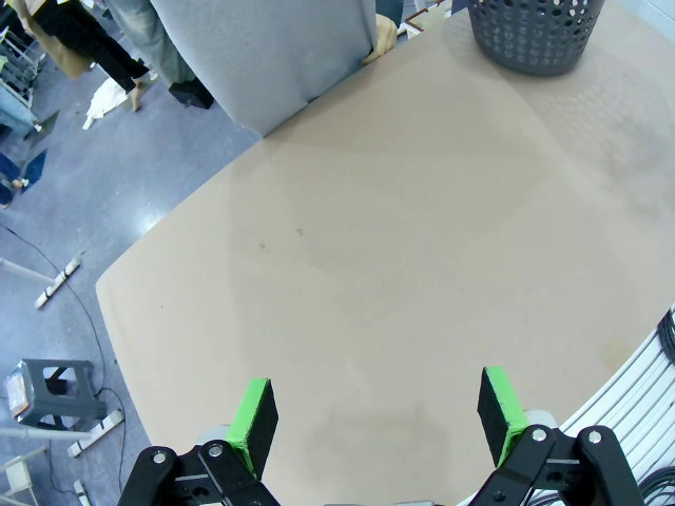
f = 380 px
Operator: Depth of the dark grey perforated plastic basket located at (537,43) from the viewer?
a: 1.591 meters b: 0.420 meters c: 0.216 meters d: 0.818 meters
Robot: b
Operator: How far does the point at (593,94) lie from the point of view of this shot?
a: 0.947 meters b: 0.461 meters c: 0.225 meters
Robot: b
Operator: What distance separates the light grey jersey training pants located at (265,54) from the camera?
a: 0.751 meters b: 0.457 meters c: 1.234 meters
Robot: b
